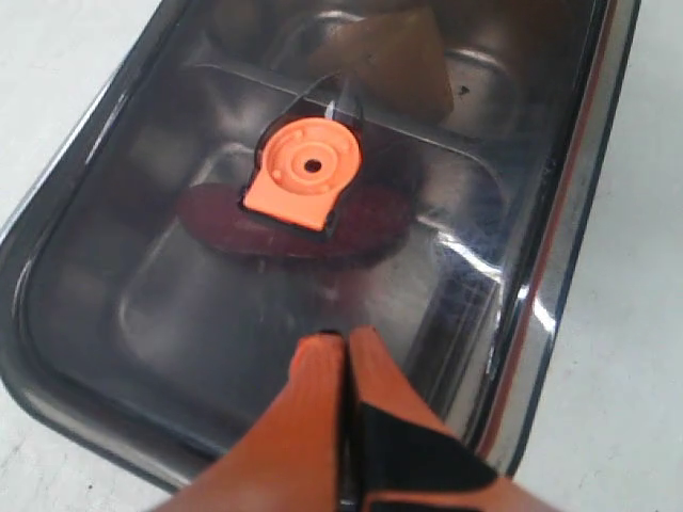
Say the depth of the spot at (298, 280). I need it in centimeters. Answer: About 21.2 cm
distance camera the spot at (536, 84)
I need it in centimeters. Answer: About 24.4 cm
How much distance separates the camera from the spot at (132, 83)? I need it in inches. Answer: About 7.6 in
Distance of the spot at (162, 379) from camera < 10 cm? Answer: No
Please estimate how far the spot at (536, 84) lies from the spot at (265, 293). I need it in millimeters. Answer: About 155 mm
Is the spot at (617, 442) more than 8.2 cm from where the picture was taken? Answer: Yes
